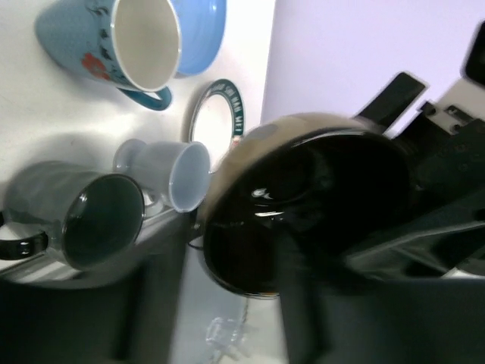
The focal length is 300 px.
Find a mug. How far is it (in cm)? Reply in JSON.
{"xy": [108, 47], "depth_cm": 21.0}
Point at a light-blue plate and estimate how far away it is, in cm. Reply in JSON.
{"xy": [201, 17], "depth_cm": 44.7}
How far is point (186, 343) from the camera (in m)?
0.655
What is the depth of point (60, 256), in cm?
23.1
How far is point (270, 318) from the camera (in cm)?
101.2
